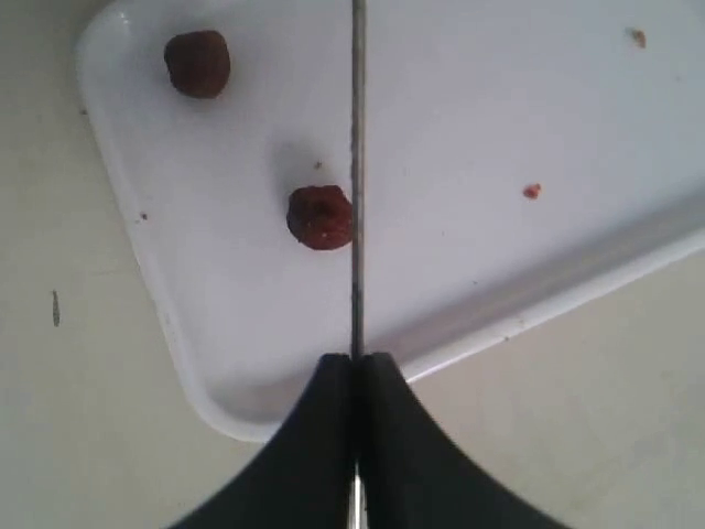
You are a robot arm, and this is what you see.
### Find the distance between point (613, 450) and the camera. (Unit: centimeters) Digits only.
18.4

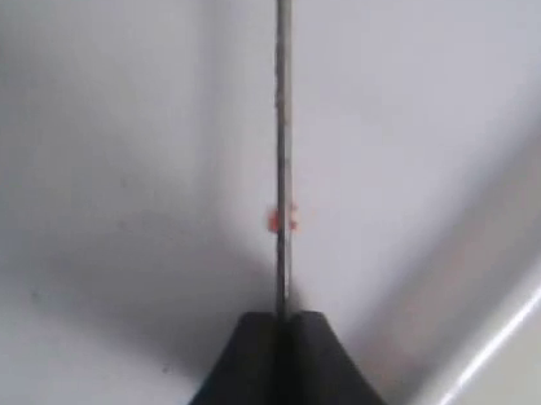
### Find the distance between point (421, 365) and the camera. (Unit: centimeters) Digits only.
11.8

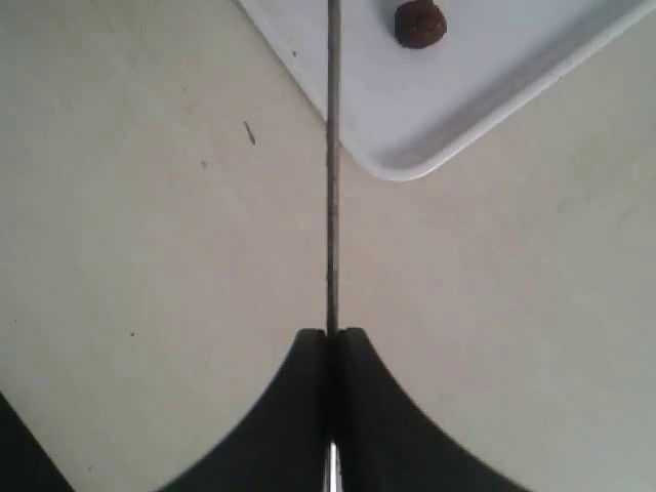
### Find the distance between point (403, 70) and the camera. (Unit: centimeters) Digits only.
27.9

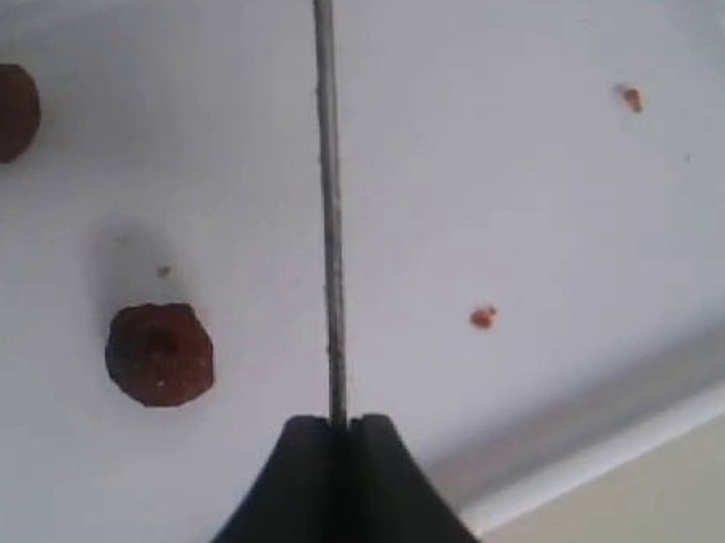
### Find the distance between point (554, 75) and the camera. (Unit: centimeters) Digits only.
22.8

